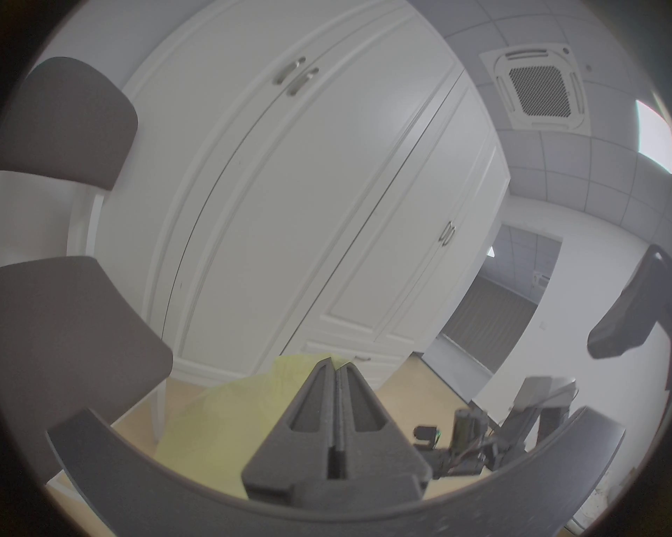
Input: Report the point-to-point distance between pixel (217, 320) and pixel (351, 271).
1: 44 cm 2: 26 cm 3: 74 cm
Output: 1
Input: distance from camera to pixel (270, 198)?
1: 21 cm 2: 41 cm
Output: 2
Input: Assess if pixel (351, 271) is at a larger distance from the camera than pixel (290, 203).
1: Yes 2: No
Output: 1
